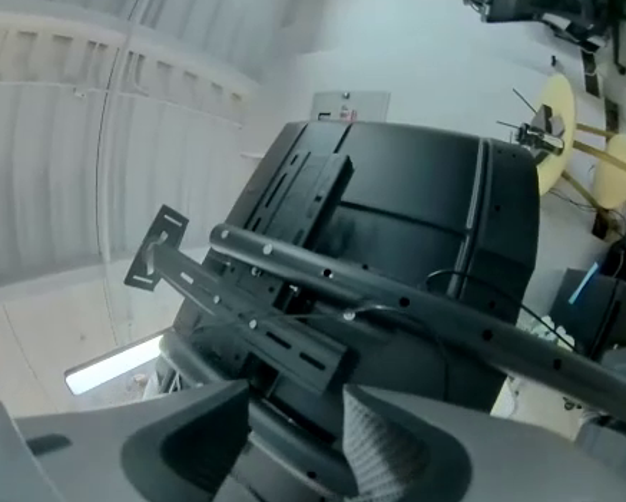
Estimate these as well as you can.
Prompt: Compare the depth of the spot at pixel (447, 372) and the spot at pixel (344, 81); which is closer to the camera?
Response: the spot at pixel (447, 372)

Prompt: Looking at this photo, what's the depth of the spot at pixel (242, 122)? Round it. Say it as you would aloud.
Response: one hundred ninety-three centimetres

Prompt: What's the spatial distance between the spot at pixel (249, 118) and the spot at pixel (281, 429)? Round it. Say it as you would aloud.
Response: two hundred thirty-nine centimetres

